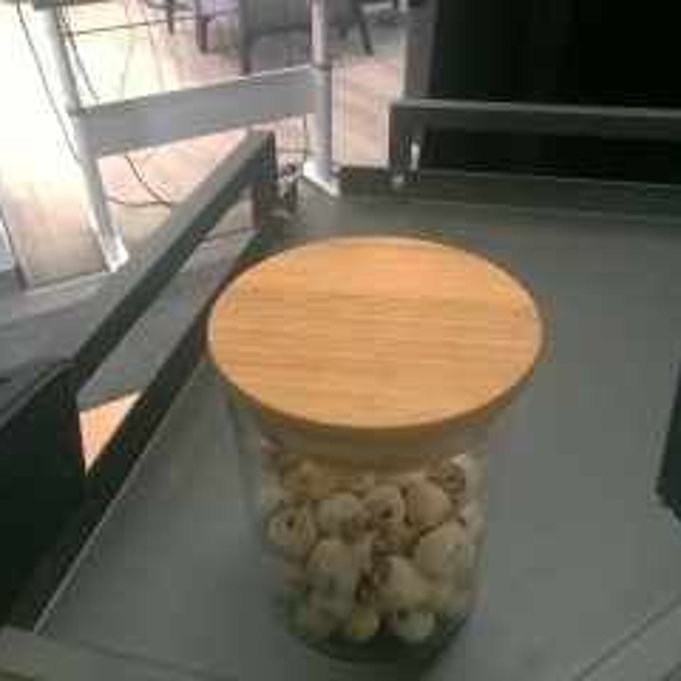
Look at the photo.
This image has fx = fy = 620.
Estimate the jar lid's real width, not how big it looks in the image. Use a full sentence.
From the image, the width of the jar lid is estimated at 6.1 cm.
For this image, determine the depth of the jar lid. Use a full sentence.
From the lens, the jar lid is about 12.2 cm away.
